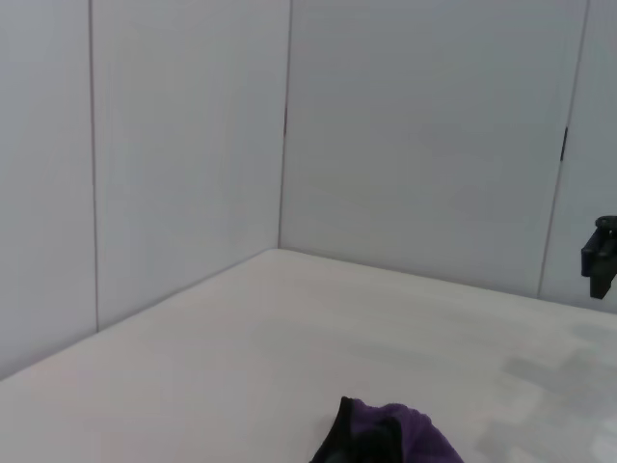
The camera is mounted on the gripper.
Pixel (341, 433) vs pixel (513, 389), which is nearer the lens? pixel (341, 433)
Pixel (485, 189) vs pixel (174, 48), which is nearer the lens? pixel (174, 48)
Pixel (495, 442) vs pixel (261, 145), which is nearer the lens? pixel (495, 442)
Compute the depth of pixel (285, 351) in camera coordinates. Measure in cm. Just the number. 60.2
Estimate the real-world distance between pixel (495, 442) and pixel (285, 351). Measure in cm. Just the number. 21.7
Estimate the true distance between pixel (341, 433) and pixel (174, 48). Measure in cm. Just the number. 44.3
